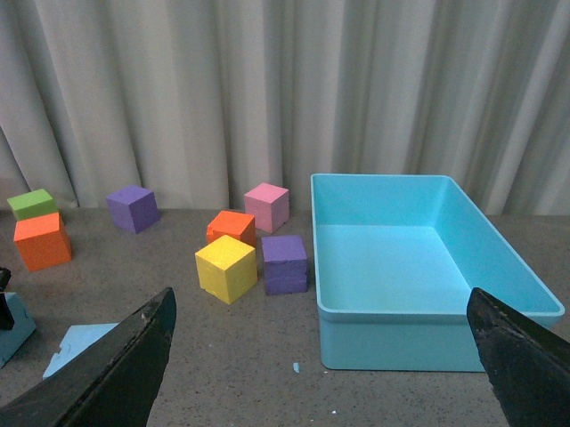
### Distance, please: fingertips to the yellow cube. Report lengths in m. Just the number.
0.37

